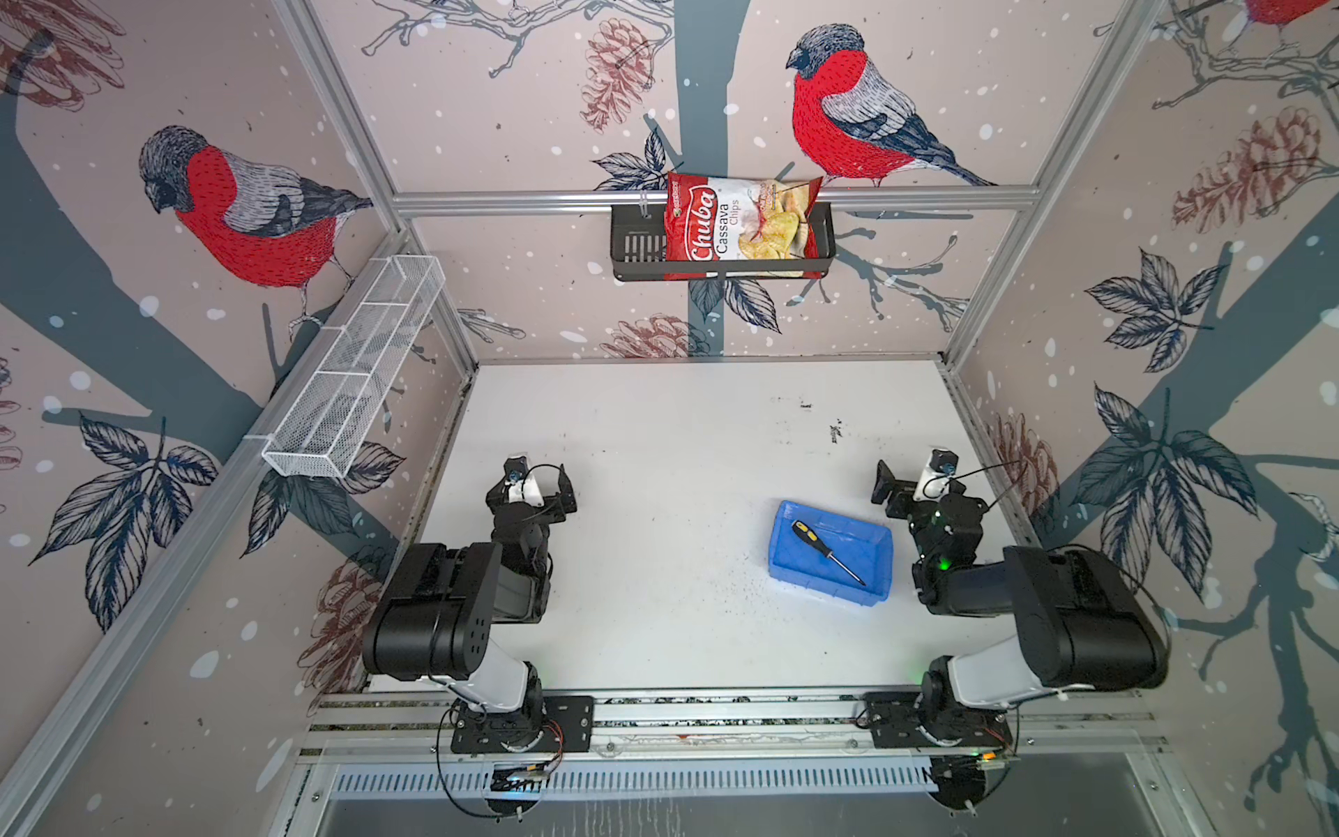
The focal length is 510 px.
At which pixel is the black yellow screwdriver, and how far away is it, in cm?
(807, 533), 91.9 cm
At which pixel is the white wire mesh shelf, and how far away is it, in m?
(322, 435), 0.707 m
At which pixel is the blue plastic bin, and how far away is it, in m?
(867, 549), 0.920 m
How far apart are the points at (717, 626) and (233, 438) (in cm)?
73.8
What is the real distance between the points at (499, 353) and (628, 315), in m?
0.35
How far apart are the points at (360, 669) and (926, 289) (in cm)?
132.2
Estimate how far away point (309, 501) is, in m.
0.77
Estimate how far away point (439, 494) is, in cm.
100.3
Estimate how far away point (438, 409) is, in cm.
117.8
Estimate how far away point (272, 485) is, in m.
0.70
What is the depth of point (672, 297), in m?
1.15
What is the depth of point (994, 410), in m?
1.12
